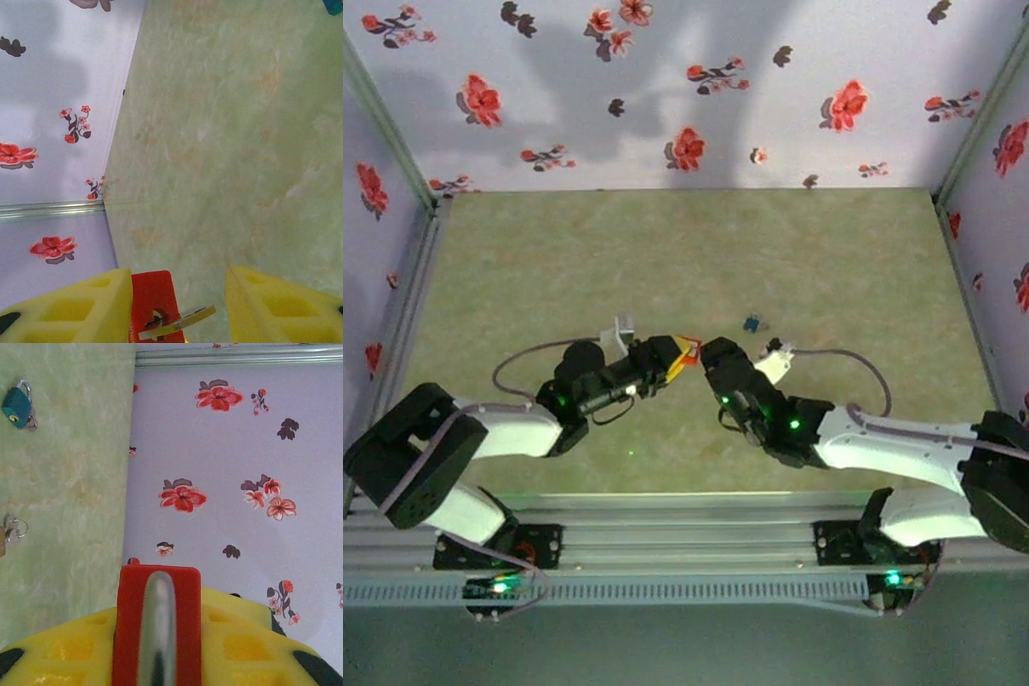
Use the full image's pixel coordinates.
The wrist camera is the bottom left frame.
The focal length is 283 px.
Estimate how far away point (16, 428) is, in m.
0.255
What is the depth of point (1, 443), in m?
0.237
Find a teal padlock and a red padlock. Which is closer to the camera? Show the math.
Teal padlock: pixel (17, 406), depth ≈ 24.1 cm
Red padlock: pixel (158, 591), depth ≈ 6.0 cm
Compare the depths: 6.0 < 24.1
Answer: red padlock
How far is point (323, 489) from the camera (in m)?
0.679
